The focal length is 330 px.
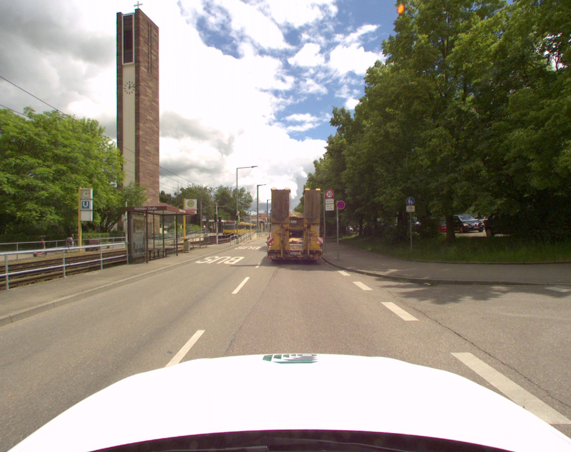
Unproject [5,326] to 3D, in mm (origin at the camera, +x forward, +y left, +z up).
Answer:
(5362, 4526, -1606)

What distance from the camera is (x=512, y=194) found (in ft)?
47.7

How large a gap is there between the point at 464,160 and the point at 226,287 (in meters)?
11.0

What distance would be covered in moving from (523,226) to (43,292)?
17.0 metres

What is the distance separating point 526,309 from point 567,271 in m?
4.35

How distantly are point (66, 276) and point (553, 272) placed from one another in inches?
575

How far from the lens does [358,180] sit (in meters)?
19.0

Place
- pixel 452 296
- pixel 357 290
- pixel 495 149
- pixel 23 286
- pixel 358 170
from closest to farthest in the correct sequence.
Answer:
1. pixel 452 296
2. pixel 357 290
3. pixel 23 286
4. pixel 495 149
5. pixel 358 170

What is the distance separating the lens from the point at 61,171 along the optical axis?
2394 centimetres

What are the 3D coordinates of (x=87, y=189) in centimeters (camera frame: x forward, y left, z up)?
(2331, 1394, 250)

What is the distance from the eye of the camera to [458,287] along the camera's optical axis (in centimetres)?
864

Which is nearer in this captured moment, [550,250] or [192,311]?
[192,311]

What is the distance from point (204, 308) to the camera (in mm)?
6500

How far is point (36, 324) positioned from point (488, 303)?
26.9 ft

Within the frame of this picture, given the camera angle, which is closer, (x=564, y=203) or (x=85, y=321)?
(x=85, y=321)

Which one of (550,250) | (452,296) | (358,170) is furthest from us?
(358,170)

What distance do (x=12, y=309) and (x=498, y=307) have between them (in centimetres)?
895

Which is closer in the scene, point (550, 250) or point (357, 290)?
point (357, 290)

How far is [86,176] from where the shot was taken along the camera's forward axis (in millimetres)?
27265

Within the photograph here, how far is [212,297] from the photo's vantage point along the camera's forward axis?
7.66 metres

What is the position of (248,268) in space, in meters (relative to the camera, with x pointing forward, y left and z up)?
(13.77, 1.54, -1.74)

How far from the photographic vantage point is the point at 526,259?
11037 mm

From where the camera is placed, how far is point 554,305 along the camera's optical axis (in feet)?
20.2
